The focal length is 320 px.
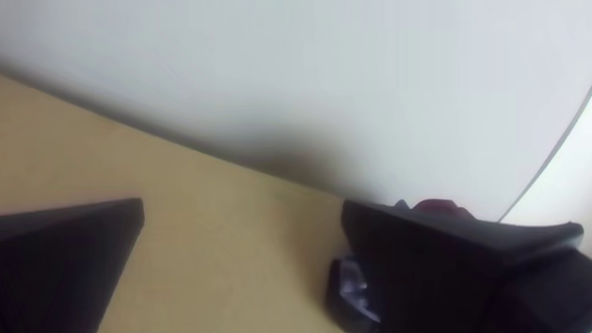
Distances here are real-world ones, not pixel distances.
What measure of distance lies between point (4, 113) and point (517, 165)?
1.029 metres

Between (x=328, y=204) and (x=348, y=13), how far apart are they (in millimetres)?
300

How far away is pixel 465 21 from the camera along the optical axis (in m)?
0.447

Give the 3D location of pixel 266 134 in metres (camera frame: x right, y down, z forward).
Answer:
(-0.055, -0.062, 0.611)

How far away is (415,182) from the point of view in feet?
2.200

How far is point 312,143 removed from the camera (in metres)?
0.620

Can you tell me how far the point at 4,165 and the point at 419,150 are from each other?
71.2 cm

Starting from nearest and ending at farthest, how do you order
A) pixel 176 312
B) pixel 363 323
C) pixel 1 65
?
pixel 176 312, pixel 363 323, pixel 1 65

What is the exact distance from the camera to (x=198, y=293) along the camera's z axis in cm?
32.5

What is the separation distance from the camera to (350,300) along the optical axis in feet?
1.136

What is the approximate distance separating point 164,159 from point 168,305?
0.226 metres

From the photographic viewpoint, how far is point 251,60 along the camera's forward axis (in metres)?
0.517

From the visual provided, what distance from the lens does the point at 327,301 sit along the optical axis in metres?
0.378

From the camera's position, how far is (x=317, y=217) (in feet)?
1.575

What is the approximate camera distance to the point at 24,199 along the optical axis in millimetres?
295

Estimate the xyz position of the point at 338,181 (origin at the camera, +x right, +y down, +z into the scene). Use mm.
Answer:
(89, 31, 678)

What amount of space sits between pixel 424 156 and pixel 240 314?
1.555 ft

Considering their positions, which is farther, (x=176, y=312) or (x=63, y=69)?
(x=63, y=69)

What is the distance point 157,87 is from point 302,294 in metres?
0.444

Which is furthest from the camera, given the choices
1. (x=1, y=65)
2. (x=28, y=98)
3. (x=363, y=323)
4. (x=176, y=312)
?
(x=1, y=65)

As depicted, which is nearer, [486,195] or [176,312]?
[176,312]

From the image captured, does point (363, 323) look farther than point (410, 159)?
No

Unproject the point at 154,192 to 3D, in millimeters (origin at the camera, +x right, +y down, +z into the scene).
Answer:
(-185, 38, 399)
